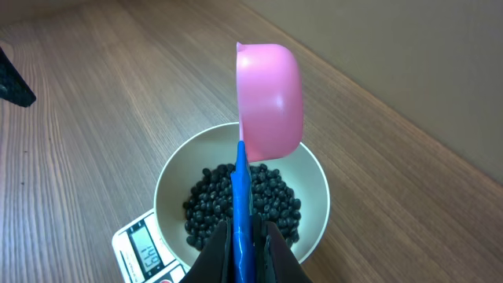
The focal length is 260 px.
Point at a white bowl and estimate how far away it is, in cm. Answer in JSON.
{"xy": [208, 150], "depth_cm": 30.5}
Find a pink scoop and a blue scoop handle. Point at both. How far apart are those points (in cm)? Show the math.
Pink scoop: at (268, 75), depth: about 12.0 cm
Blue scoop handle: at (245, 238), depth: about 7.8 cm
Offset in the image plane: about 6.2 cm
Depth offset = 12.0 - 7.8 = 4.2 cm
Straight-line distance = sqrt(offset in the image plane^2 + depth offset^2) = sqrt(6.2^2 + 4.2^2) = 7.5 cm
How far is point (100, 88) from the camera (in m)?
0.492
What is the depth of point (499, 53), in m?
0.295
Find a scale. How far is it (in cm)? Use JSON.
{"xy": [149, 266], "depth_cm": 28.4}
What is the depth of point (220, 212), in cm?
27.4
